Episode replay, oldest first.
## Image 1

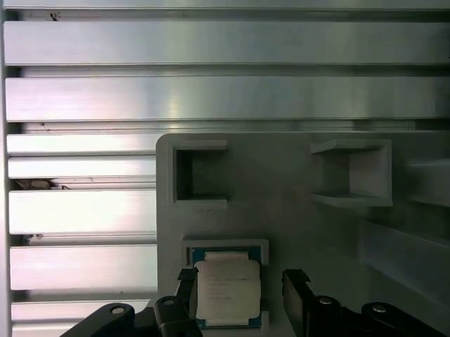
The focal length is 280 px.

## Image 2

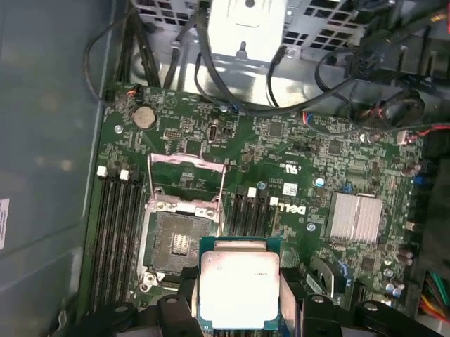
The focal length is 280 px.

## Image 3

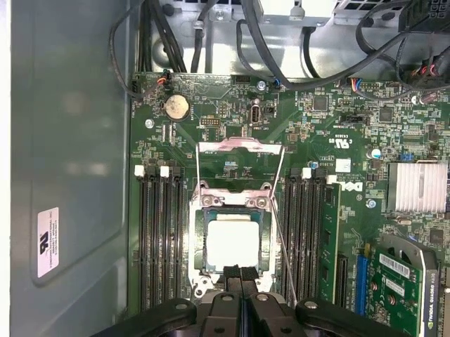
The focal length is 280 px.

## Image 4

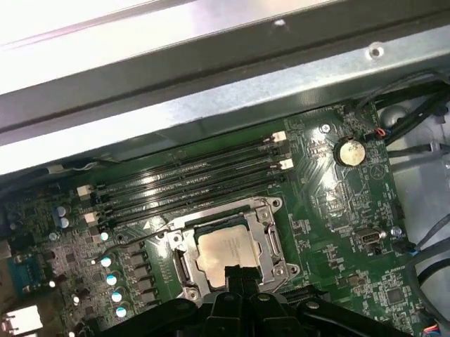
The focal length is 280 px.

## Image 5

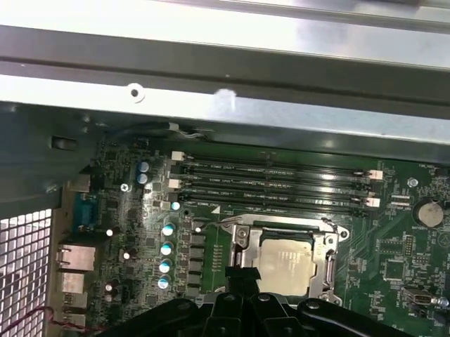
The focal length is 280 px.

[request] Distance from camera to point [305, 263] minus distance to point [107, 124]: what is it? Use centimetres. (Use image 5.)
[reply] 4.1 cm
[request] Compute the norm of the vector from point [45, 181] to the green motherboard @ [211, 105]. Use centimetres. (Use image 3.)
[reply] 14.8 cm
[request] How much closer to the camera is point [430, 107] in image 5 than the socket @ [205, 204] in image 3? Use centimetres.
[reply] 16.5 cm
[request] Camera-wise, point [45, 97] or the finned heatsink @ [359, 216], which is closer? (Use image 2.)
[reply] point [45, 97]
